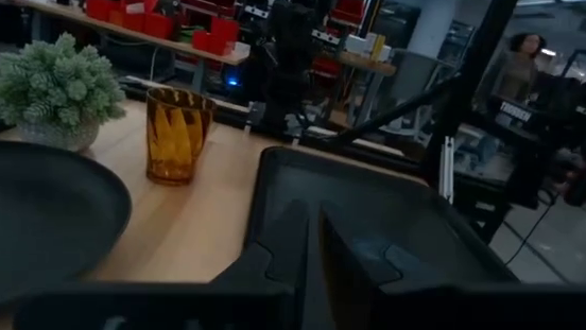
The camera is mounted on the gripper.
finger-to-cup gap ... 34 cm
